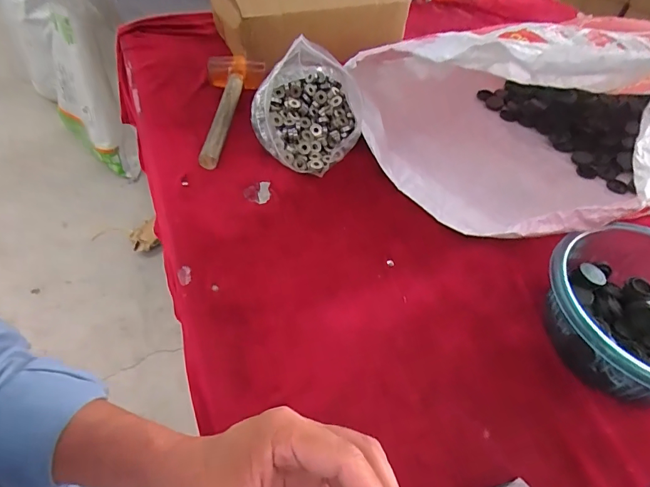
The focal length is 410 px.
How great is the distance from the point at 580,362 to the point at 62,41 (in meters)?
1.806

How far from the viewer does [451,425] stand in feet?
1.389

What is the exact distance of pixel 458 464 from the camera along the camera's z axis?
0.393 m

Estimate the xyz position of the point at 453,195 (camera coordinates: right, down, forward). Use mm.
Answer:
(196, -73, 628)

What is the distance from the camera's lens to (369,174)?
63.8 cm

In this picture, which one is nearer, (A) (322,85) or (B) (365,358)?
(B) (365,358)

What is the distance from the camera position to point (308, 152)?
662 mm

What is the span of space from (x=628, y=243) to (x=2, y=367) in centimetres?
69.1

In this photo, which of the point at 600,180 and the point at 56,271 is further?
the point at 56,271

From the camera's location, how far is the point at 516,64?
0.513 m

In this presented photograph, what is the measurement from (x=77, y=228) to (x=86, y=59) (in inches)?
25.17

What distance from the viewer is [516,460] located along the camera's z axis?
15.67 inches

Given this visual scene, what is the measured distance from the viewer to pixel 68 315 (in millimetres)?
1282

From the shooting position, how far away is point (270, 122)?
2.156 ft

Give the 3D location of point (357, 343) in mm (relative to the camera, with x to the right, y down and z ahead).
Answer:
(36, 113, 465)

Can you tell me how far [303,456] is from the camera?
0.226 meters

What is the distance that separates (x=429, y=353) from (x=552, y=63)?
1.172 feet

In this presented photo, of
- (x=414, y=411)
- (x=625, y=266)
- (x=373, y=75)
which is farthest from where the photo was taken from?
(x=373, y=75)

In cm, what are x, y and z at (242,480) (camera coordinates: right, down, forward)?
(-4.5, 13.0, 22.6)

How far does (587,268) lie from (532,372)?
0.501 feet

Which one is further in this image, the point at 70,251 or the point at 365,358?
the point at 70,251

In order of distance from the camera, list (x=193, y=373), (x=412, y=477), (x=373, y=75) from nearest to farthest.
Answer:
(x=412, y=477), (x=193, y=373), (x=373, y=75)

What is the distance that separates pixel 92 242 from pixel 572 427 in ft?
4.813
